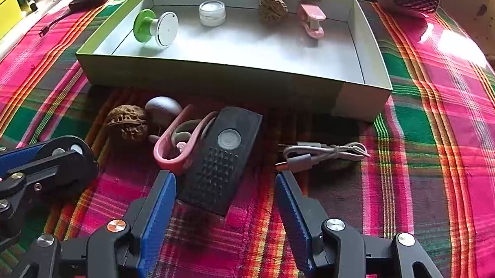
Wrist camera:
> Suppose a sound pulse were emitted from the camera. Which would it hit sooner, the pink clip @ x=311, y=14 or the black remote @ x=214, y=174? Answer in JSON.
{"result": "the black remote"}
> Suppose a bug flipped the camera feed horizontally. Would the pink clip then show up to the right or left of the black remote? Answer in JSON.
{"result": "left"}
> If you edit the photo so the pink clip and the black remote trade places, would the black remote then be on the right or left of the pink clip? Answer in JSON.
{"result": "right"}
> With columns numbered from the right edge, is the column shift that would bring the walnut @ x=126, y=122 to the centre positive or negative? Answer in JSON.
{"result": "negative"}
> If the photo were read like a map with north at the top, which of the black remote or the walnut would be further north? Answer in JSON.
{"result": "the walnut"}
